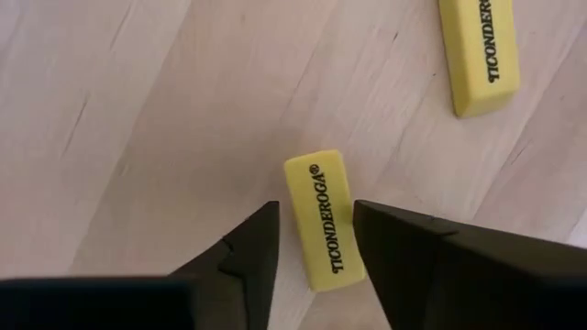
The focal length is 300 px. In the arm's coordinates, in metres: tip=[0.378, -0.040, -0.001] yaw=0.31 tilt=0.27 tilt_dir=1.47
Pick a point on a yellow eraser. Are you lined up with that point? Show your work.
Yellow eraser: pixel (322, 217)
Where the gripper would land: (321, 214)
Error right in the image: about 0.000 m
Error up in the image: about -0.001 m
Image right, in the arm's axes = (cos(yaw), sin(yaw)) = (cos(0.31), sin(0.31)) = (0.952, 0.305)
Image up, in the arm's axes = (-sin(yaw), cos(yaw)) = (-0.305, 0.952)
Move = error right * image right + error up * image up = 0.000 * (0.952, 0.305) + (-0.001) * (-0.305, 0.952) = (0.000, -0.001) m
Target = tip + move = (0.378, -0.040) + (0.000, -0.001) = (0.378, -0.041) m
Distance to move = sqrt(0.000^2 + (-0.001)^2) = 0.001 m
Lined up (within 0.02 m)? 0.001 < 0.02, so yes
